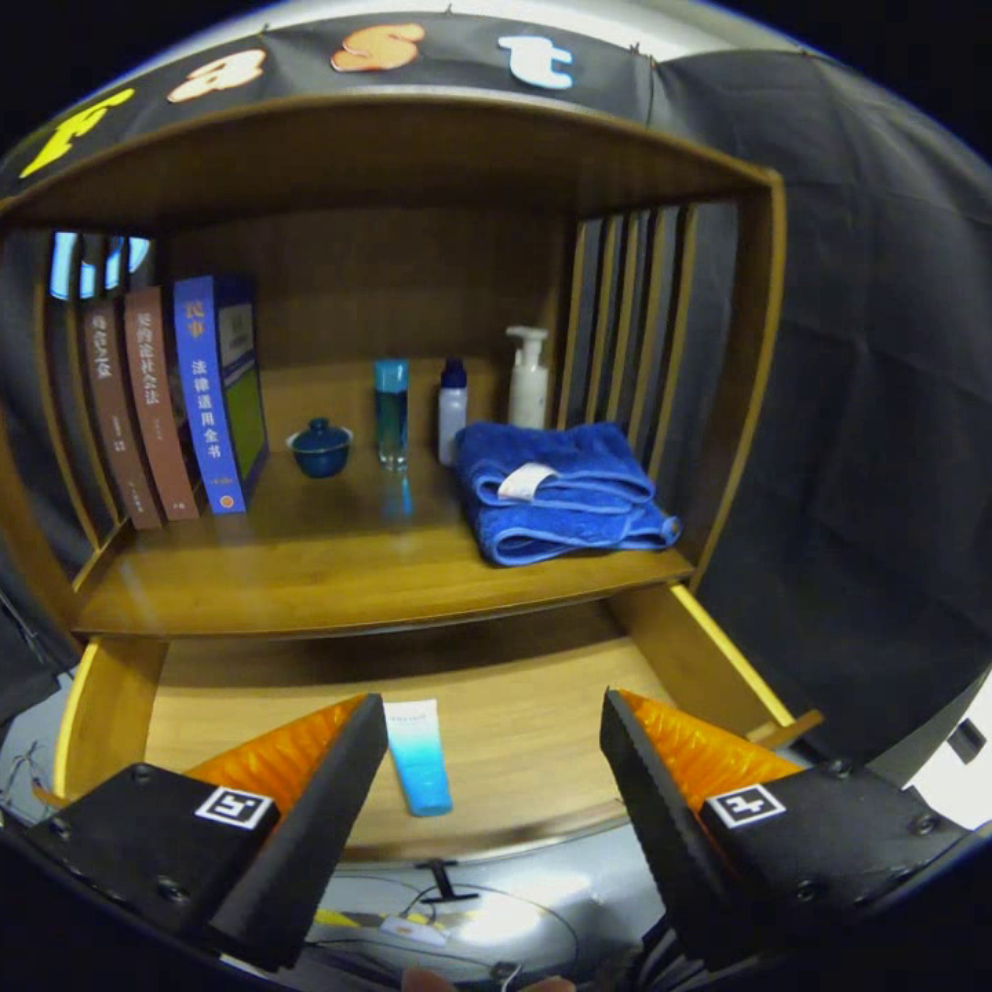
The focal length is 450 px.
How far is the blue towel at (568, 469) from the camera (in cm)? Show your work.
Real size ~ 16.3 cm
Endpoints: (456, 468), (642, 470)
Apparent size = sqrt((642 - 456)**2 + (470 - 468)**2) = 186 px
Depth = focal length * real size / apparent size = 450 * 16.3 / 186 = 39.4 cm
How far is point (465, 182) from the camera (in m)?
0.327
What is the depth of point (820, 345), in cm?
58.1
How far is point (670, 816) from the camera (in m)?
0.067
